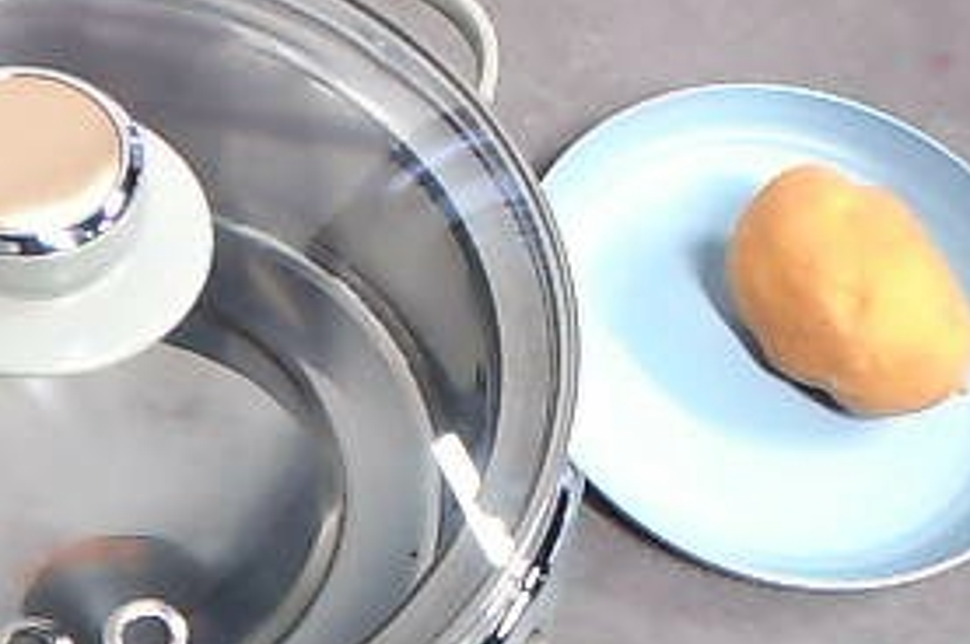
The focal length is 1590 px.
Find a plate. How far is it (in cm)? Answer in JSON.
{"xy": [747, 474], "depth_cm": 53.2}
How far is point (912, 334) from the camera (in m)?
0.519
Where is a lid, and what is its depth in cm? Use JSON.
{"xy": [15, 344], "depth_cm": 32.5}
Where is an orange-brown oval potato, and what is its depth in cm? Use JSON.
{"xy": [856, 309], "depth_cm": 51.6}
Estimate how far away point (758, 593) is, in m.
0.520
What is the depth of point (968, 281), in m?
0.577
